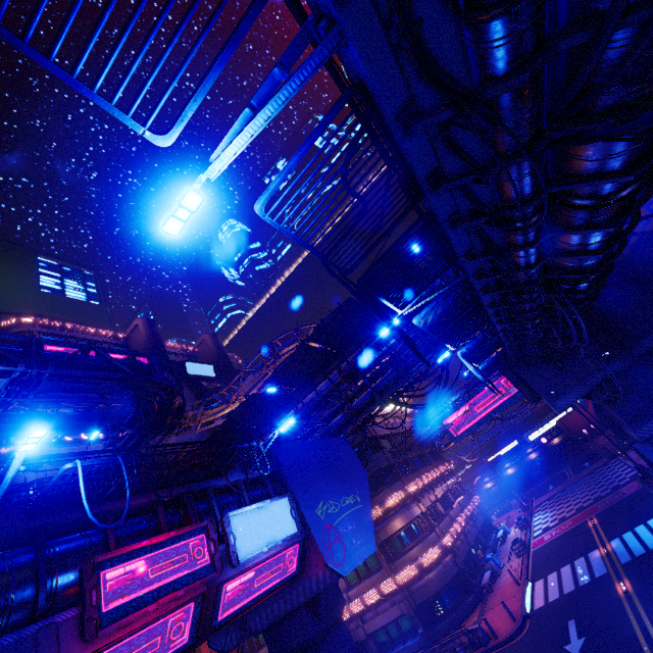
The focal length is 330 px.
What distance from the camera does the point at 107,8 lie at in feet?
9.07

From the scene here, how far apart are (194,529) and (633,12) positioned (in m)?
13.8

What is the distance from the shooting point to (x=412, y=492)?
29.5 meters

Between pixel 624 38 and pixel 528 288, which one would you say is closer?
pixel 624 38

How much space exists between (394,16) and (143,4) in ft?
8.52

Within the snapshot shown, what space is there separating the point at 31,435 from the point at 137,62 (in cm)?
691

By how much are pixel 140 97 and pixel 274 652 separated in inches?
796

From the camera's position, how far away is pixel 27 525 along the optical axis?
7734mm

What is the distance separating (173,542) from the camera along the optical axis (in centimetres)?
950

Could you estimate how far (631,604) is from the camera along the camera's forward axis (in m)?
15.0

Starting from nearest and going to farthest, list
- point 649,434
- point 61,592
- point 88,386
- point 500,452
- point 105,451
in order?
point 61,592, point 105,451, point 88,386, point 649,434, point 500,452

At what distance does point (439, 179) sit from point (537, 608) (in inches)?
1039

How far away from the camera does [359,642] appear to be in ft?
87.8

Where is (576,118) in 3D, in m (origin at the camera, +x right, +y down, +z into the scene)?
(3.71, -3.08, 4.84)

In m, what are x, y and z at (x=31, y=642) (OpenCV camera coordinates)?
(-6.05, 6.46, 6.68)

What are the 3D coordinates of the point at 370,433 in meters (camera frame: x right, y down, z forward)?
(4.46, 10.71, 32.78)

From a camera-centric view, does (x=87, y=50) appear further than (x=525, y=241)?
No

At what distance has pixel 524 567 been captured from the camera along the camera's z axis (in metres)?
25.8

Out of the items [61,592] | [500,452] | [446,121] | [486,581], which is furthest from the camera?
[500,452]

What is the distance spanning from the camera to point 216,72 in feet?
11.3

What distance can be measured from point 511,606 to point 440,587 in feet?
17.2

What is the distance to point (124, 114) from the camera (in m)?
3.30

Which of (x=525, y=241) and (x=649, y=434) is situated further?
(x=649, y=434)
